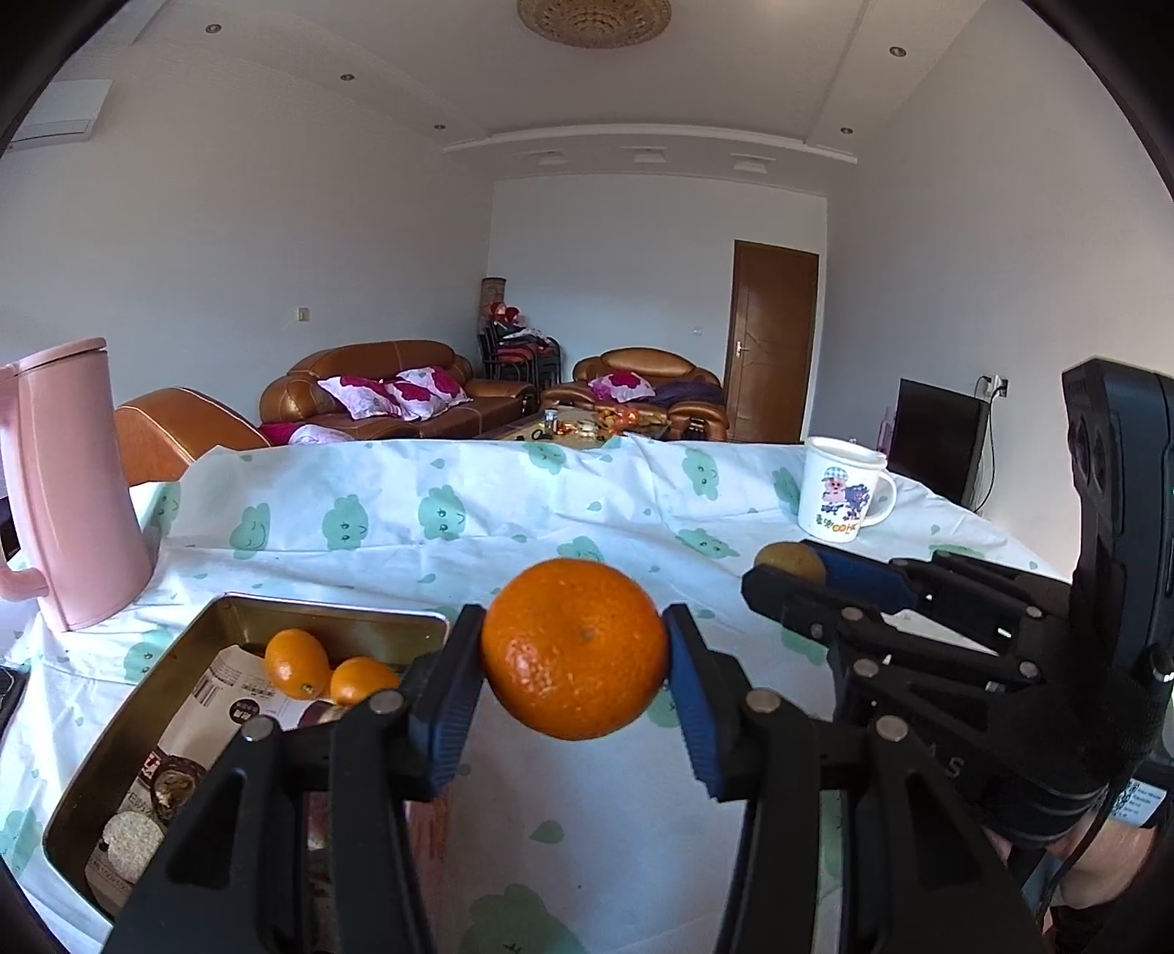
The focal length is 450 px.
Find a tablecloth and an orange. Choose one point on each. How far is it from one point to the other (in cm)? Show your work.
Tablecloth: at (514, 514), depth ≈ 42.3 cm
Orange: at (574, 648), depth ≈ 9.3 cm
Gap in the image plane ≈ 6.0 cm
Depth gap = 42.3 - 9.3 = 33.0 cm
Total distance = √(gap in the image plane² + depth gap²) = √(6.0² + 33.0²) = 33.5 cm
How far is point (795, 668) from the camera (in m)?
0.241
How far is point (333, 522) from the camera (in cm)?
36.7
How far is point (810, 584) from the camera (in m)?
0.133
